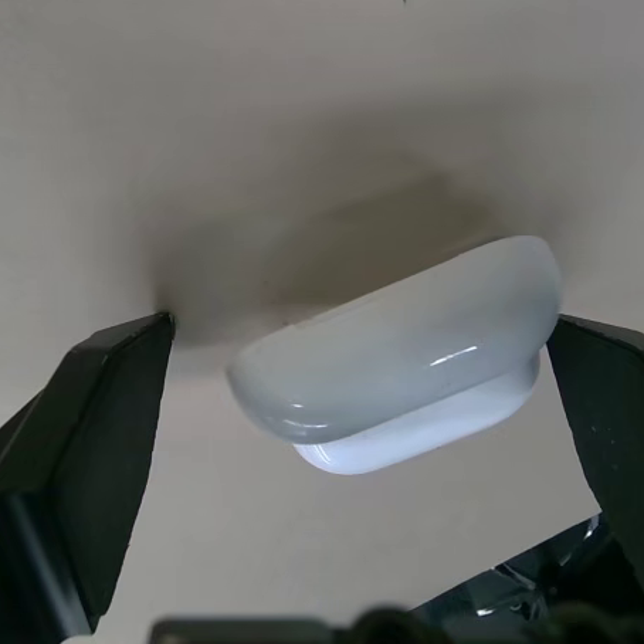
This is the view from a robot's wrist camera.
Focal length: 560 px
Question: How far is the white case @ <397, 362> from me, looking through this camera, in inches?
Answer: 3.1 in

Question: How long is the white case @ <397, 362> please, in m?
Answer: 0.048 m

